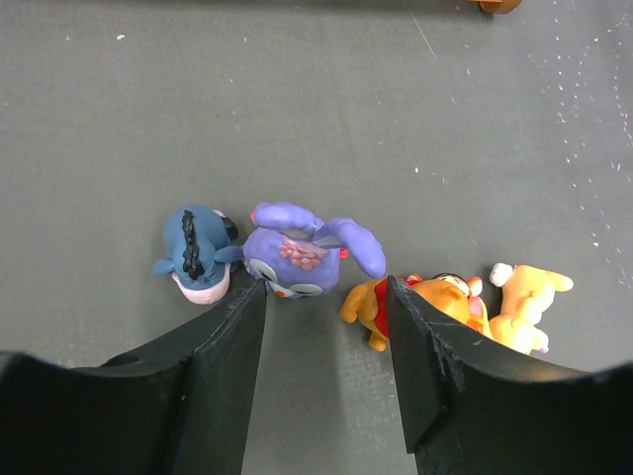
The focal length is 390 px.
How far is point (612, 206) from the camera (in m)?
0.225
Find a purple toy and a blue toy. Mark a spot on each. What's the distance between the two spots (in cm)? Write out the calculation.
Purple toy: pixel (293, 247), depth ~ 13.7 cm
Blue toy: pixel (199, 235), depth ~ 14.1 cm
Gap across the image ~ 3.5 cm
Depth gap = 14.1 - 13.7 = 0.4 cm
Distance = sqrt(gap across the image**2 + depth gap**2) = sqrt(3.5**2 + 0.4**2) = 3.5 cm
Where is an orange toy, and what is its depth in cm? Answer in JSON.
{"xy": [530, 287], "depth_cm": 17.8}
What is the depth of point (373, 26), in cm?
22.7
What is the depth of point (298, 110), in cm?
20.3
